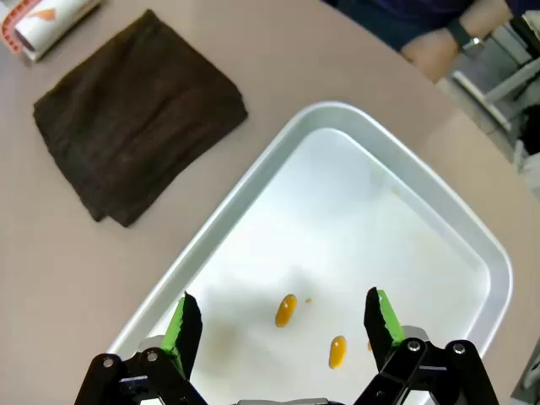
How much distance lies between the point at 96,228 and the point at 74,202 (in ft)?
0.109

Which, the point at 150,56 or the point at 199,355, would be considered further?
the point at 150,56

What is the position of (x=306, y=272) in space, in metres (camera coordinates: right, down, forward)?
(0.030, 0.052, 0.249)

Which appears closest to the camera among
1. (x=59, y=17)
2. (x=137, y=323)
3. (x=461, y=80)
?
(x=137, y=323)

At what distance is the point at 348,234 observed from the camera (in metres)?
0.259

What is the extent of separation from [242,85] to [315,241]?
0.157m

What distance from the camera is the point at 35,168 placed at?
0.761 feet

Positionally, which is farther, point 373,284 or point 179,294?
point 373,284

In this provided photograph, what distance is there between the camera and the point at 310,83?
28.2 centimetres

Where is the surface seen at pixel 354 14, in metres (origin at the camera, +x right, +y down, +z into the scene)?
(0.126, -0.288, 0.383)

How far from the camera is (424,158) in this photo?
0.937ft

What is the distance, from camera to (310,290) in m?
0.247

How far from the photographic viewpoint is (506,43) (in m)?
1.397

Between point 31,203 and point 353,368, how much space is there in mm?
329

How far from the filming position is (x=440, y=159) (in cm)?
28.8

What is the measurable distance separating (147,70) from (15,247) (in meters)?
0.210

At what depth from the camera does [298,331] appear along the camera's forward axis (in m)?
0.240

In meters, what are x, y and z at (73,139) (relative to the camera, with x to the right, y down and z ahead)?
(-0.174, -0.061, 0.230)

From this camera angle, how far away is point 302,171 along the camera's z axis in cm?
26.3

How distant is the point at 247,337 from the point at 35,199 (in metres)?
0.229

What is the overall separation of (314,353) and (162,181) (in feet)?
0.630

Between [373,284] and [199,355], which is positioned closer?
[199,355]

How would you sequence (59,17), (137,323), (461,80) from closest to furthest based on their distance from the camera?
(137,323), (59,17), (461,80)
